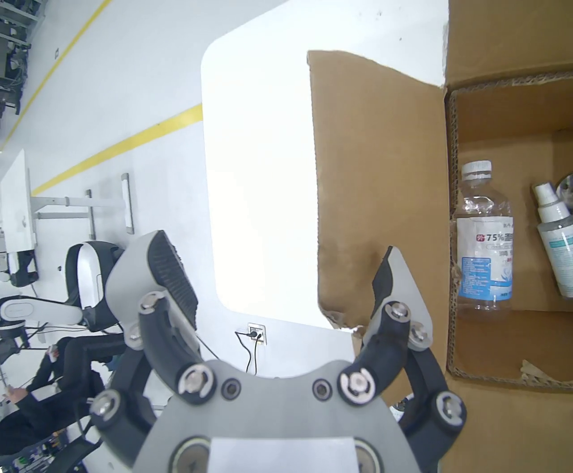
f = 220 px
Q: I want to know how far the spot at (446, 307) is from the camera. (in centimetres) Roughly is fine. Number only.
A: 16
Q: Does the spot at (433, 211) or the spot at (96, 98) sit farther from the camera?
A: spot at (96, 98)
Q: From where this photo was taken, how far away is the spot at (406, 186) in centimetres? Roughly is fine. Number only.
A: 14
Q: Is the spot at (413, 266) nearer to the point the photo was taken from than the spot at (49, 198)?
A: Yes
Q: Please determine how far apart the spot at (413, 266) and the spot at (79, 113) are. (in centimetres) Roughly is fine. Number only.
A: 302
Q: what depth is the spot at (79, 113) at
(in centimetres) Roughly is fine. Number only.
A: 195
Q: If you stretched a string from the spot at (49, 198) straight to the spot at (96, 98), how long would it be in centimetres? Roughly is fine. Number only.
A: 114
